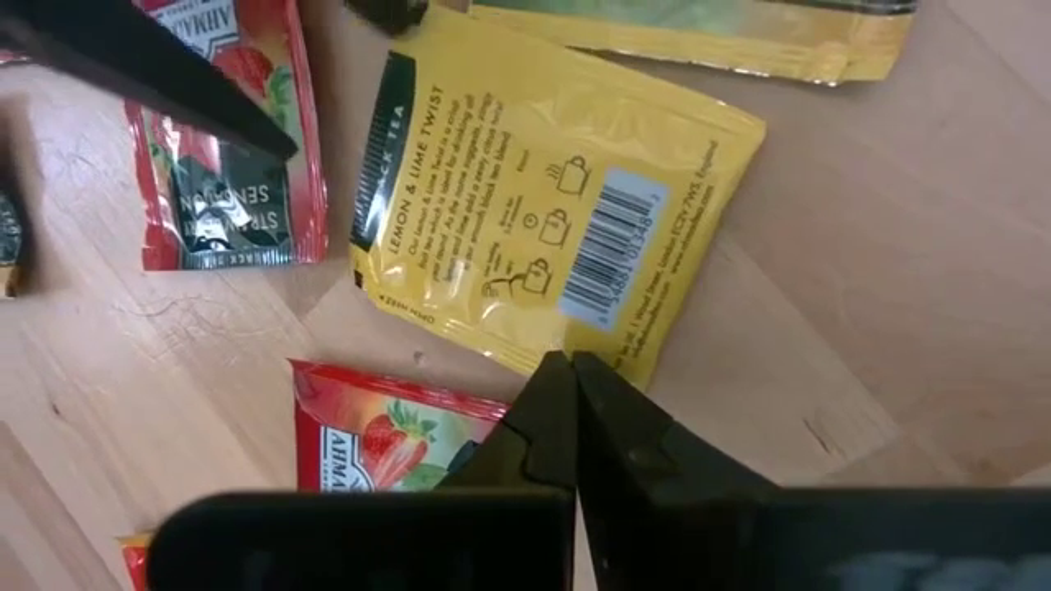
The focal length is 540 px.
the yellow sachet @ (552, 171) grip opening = 8 cm
